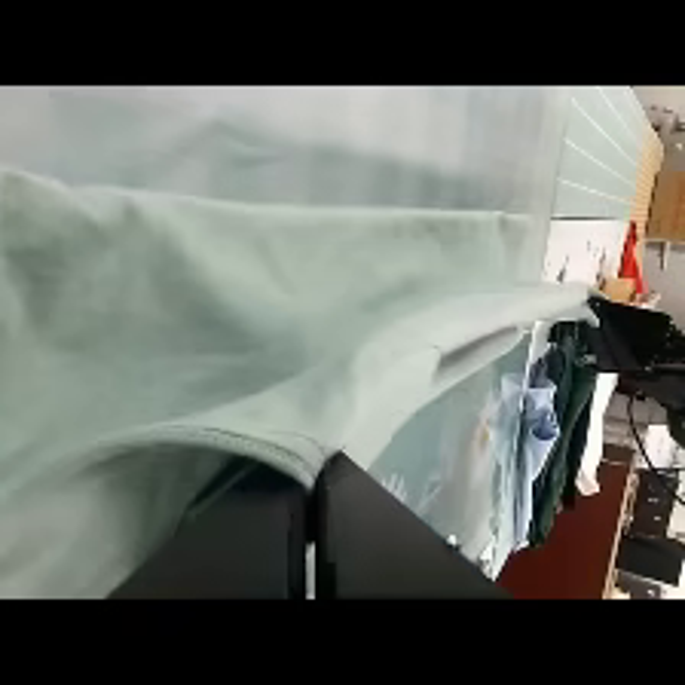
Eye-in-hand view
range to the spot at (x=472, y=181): 59.0 centimetres
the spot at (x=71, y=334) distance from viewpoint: 23.8 centimetres
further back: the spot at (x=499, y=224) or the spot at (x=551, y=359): the spot at (x=551, y=359)
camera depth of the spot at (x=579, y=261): 112.6 centimetres
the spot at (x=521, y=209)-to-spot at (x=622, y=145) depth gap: 54.9 centimetres
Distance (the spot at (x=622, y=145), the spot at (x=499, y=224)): 77.6 centimetres
